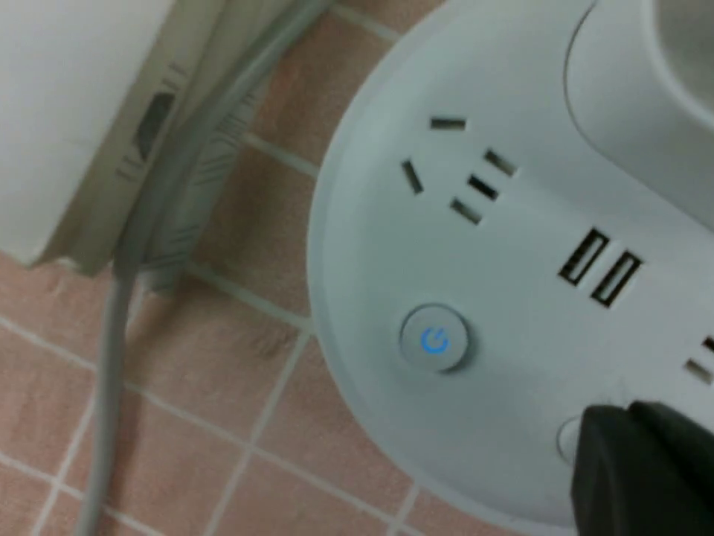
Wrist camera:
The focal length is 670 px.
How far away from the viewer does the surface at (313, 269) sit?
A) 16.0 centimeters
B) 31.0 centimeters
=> A)
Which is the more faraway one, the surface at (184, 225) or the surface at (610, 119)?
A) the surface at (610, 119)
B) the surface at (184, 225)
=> B)
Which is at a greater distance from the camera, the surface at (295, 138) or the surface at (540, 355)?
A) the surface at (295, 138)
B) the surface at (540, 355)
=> A)
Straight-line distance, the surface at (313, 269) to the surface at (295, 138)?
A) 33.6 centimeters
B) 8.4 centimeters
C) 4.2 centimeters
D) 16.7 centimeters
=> C)
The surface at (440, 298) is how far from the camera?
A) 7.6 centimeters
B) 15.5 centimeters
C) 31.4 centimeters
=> B)
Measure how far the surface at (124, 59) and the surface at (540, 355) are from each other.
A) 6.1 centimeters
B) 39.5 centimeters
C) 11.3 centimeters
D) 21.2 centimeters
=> C)
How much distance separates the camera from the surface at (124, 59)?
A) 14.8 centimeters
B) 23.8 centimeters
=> A)
